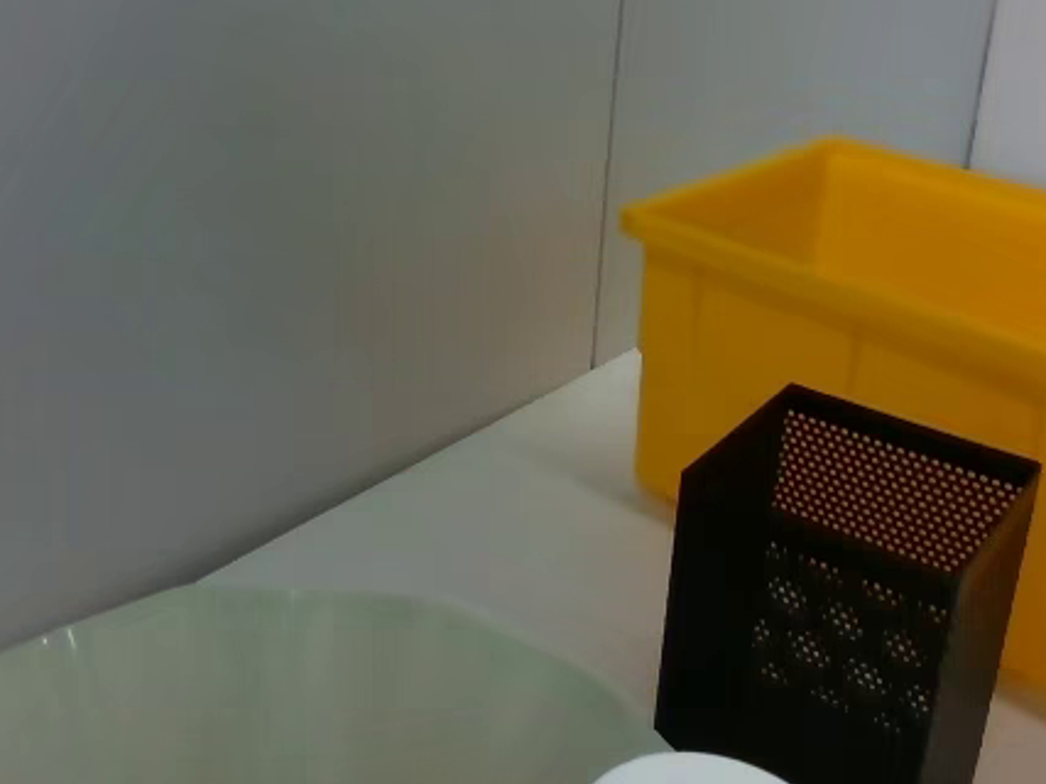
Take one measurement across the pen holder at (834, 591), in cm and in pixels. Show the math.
True size ≈ 9.3 cm
Edges: (672, 557), (1007, 632)
Apparent size = √((1007 − 672)² + (632 − 557)²) = 343 px
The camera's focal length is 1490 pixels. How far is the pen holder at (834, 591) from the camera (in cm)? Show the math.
Distance = focal length × true size / apparent size = 1490 × 9.3 / 343 = 40.4 cm
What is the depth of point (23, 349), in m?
0.470
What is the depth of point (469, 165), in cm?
60.0
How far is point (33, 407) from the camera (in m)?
0.479
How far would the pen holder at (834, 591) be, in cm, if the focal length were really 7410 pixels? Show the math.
Distance = focal length × true size / apparent size = 7410 × 9.3 / 343 = 200.9 cm
